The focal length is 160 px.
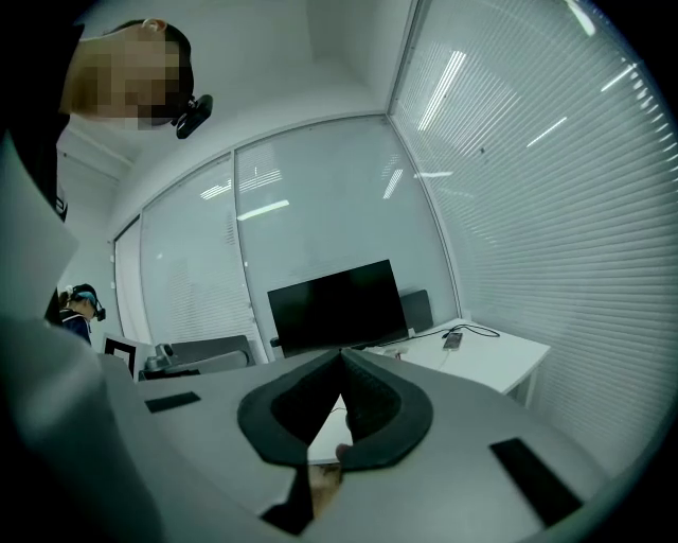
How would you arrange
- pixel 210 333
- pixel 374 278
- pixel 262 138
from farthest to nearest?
pixel 262 138 > pixel 210 333 > pixel 374 278

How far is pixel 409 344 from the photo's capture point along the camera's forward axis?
2.563 ft

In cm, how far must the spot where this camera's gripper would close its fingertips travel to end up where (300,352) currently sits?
73.5

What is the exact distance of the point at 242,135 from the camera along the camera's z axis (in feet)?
3.277

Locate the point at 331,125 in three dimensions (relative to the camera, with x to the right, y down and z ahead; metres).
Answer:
(-0.088, -1.145, 1.017)

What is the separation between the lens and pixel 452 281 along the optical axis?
906 mm

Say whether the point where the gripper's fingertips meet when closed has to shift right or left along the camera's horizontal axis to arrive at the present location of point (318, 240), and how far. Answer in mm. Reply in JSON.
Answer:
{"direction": "left", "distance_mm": 135}

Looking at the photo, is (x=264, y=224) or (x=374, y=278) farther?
(x=264, y=224)

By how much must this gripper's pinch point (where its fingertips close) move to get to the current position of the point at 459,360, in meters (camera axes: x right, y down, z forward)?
(0.471, 0.306, 0.392)

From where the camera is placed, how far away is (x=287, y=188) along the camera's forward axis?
0.966 metres

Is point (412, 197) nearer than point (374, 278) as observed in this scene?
No

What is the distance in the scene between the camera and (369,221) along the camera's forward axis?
0.947 m

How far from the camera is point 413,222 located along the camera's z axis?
0.947m

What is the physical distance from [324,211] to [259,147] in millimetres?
817

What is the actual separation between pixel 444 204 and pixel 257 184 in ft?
4.078

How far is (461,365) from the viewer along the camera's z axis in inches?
18.29

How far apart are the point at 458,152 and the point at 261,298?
135.9 centimetres

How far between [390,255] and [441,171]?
1.951ft

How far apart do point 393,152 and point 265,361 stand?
1.681m

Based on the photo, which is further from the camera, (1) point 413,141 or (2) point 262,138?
(2) point 262,138

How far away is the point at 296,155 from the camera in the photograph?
0.990 metres

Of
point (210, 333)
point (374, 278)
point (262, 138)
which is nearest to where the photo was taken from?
point (374, 278)

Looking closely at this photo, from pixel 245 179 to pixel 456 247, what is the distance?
1.502m

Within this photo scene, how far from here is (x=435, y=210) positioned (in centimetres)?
92.5

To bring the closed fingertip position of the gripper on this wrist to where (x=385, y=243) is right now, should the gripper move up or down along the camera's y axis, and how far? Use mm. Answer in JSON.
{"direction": "up", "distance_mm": 210}

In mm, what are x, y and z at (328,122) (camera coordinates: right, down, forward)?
(-107, -1188, 1019)

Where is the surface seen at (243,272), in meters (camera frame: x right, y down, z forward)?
(-0.617, 0.016, 0.902)
